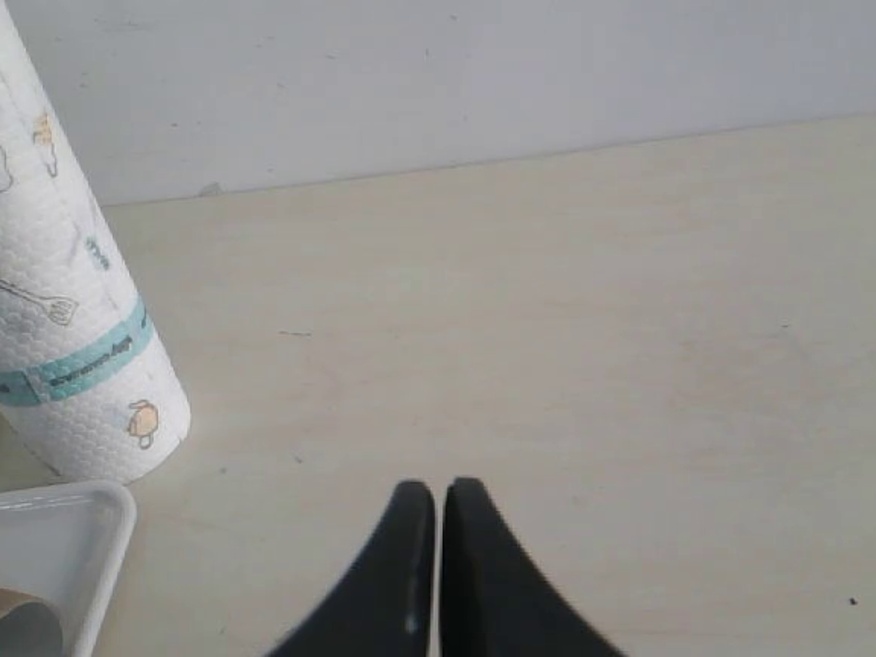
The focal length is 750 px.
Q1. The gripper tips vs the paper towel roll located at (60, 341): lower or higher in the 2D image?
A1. lower

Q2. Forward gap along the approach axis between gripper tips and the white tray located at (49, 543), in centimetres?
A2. 21.1 centimetres

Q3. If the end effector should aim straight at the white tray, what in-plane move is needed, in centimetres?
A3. 19.0 centimetres left / 15.3 centimetres down

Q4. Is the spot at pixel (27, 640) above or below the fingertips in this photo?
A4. below

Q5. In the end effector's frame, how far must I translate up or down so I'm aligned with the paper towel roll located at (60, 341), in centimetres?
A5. 5.1 centimetres down

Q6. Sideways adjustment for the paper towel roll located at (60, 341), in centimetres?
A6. 17.1 centimetres left

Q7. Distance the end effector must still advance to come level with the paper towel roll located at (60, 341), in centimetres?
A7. 22.0 centimetres

